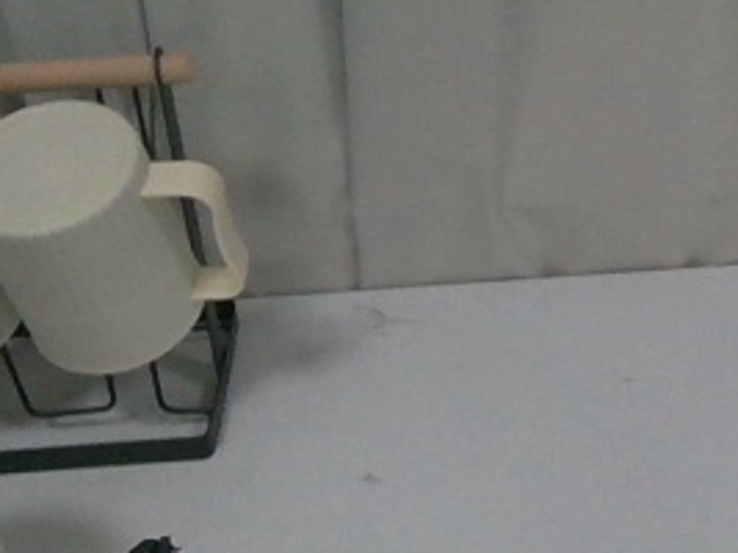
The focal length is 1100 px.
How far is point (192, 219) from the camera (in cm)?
49.4
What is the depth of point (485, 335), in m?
0.619
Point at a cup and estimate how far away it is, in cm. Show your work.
Pixel: (59, 194)
Opposite edges: (36, 106), (177, 341)
Apparent size = sqrt((177 - 36)**2 + (341 - 106)**2) = 274 px
Real size ~ 11.6 cm
Distance from the camera = focal length * real size / apparent size = 1100 * 11.6 / 274 = 46.6 cm
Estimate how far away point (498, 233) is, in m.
0.641
